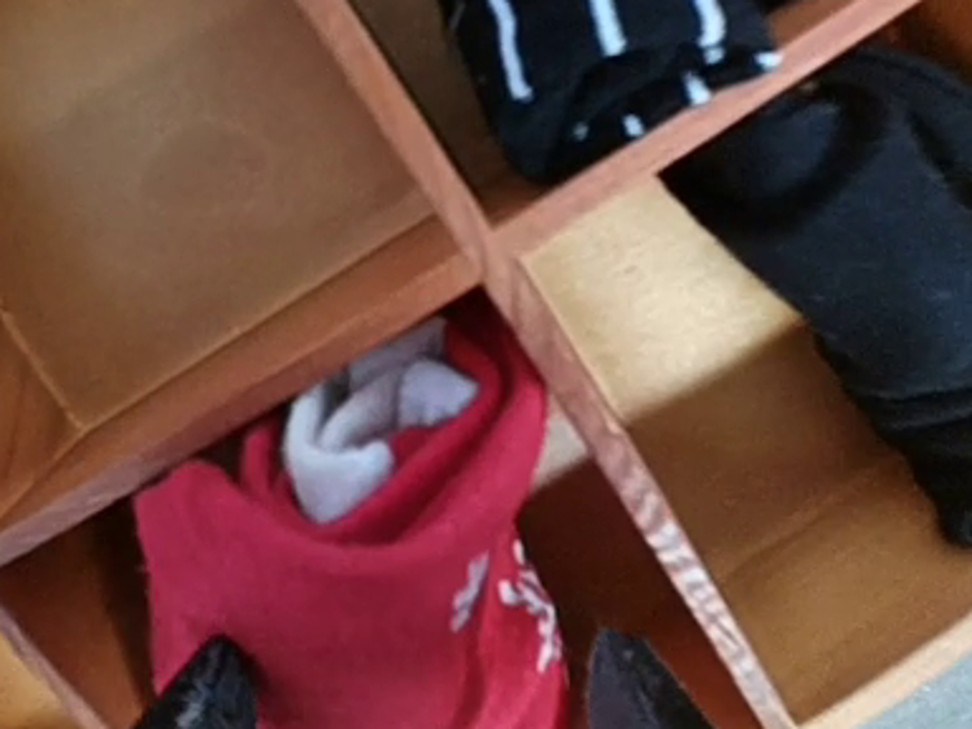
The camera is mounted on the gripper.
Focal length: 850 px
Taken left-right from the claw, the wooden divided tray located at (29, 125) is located 6.8 cm left.
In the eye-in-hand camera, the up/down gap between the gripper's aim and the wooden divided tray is 4.7 cm up.
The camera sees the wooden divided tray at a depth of 13.7 cm.
